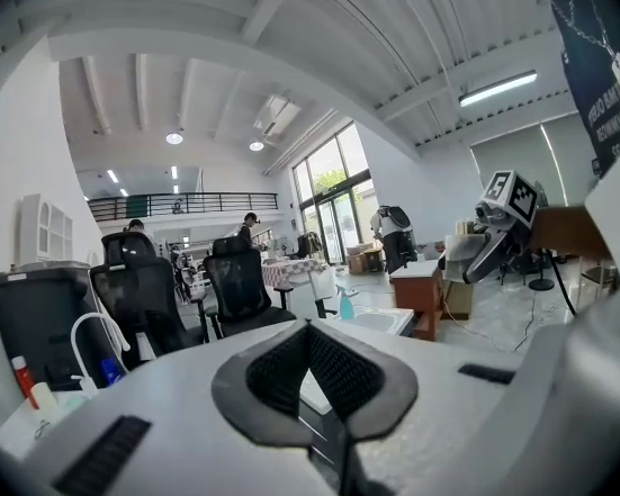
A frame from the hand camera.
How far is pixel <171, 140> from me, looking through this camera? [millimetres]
3872
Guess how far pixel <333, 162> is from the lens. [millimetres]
5599
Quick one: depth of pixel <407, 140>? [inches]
108.1
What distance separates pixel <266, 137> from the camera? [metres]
5.831
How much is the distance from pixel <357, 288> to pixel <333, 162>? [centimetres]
448.2
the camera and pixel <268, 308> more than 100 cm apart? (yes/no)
yes
